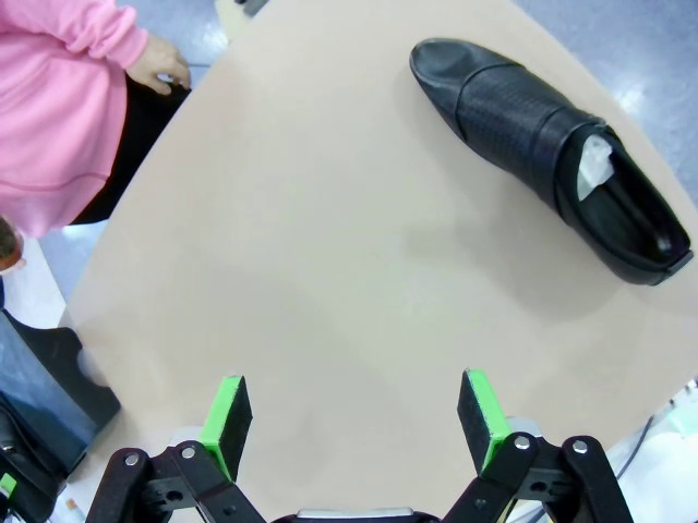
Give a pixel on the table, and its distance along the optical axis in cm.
(326, 272), 38.4 cm
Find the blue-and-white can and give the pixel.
not visible
